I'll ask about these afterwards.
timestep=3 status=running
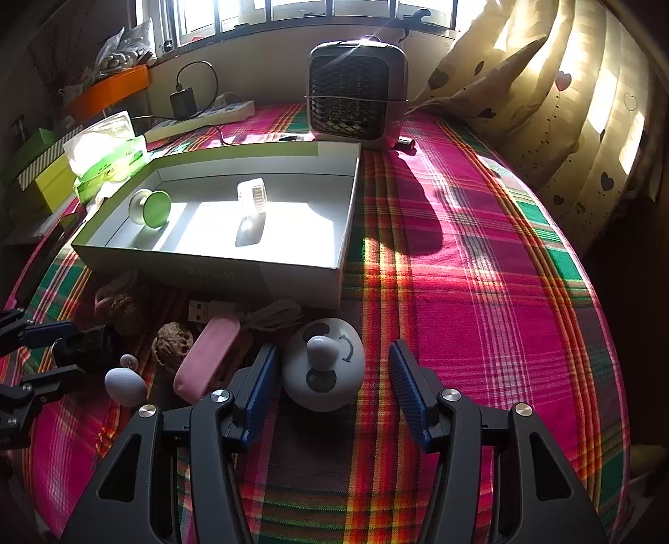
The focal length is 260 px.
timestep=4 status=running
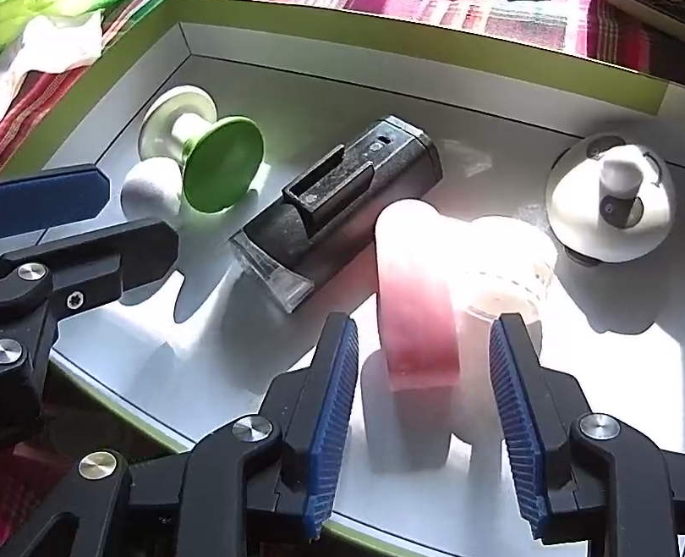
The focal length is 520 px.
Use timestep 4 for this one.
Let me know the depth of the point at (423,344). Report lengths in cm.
12.1 cm
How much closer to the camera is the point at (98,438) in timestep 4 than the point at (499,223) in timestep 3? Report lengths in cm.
6.9 cm
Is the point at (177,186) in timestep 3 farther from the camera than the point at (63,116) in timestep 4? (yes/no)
yes
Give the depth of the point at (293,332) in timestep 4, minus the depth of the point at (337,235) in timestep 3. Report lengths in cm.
-2.5 cm
